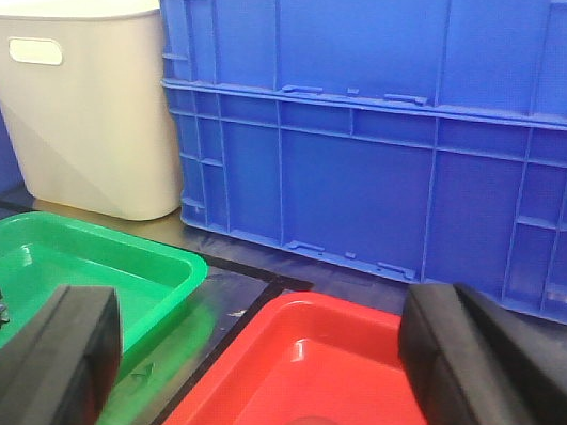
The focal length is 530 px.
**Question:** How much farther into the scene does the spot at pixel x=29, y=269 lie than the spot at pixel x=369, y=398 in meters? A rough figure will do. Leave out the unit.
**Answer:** 0.15

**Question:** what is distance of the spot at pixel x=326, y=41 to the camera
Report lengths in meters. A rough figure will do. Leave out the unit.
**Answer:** 0.43

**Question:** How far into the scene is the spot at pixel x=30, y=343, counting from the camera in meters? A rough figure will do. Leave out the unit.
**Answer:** 0.09

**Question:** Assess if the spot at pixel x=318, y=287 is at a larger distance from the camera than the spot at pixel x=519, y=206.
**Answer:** Yes.

